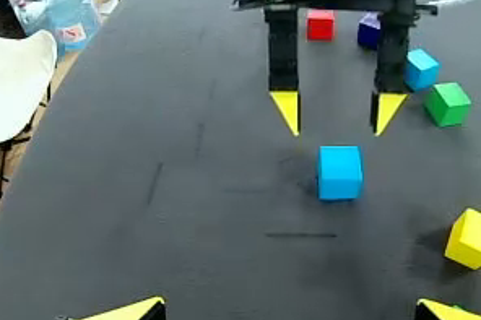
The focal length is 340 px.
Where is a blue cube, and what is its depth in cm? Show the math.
Position in the image: (340, 171)
Opposite edges: (339, 147), (339, 198)
Apparent span = 198 - 147 = 51 px
Real span ≈ 4.0 cm
Distance from the camera = focal length * real span / apparent span = 340 * 4.0 / 51 = 26.7 cm
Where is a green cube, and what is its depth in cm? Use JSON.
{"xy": [447, 103], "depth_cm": 28.9}
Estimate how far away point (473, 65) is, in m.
0.370
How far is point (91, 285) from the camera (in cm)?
22.8
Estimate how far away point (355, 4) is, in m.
0.197
